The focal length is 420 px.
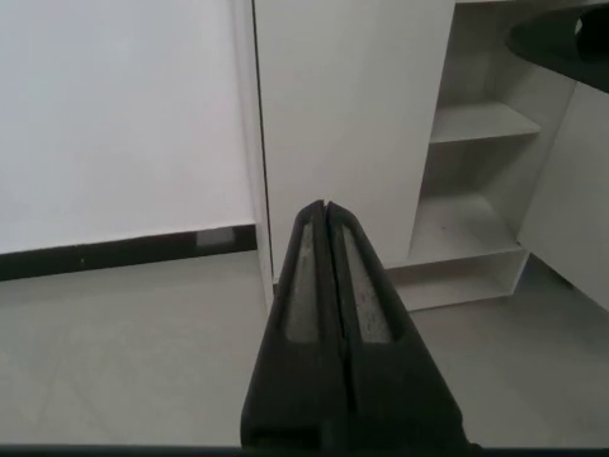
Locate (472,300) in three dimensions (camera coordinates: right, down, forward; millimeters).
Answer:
(303, 130, 748)

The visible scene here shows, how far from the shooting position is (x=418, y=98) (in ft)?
1.628

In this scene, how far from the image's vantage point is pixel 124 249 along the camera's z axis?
770 mm

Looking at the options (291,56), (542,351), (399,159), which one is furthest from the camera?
(542,351)

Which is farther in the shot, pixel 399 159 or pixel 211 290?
pixel 211 290

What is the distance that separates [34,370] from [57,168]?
0.328m

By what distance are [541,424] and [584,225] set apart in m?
0.292

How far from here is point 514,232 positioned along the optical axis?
71.2 cm

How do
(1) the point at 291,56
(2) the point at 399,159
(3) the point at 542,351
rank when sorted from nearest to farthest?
(1) the point at 291,56 → (2) the point at 399,159 → (3) the point at 542,351

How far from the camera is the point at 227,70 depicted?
0.651 m

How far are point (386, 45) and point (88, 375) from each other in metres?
0.629

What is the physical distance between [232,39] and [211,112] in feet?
0.386

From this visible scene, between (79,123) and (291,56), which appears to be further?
(79,123)

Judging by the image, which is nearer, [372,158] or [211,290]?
[372,158]

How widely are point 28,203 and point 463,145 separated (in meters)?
0.812

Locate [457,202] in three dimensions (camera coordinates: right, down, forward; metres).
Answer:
(0.288, -0.049, 0.786)

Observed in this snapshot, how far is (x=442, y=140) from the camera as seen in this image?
60.3cm

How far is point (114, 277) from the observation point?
30.10 inches

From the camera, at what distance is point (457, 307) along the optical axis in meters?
0.750

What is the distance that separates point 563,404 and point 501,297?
0.206m

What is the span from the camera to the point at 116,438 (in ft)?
1.811

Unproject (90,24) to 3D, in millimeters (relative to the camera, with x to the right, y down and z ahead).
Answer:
(-310, -295, 583)

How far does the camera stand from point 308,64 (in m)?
0.442
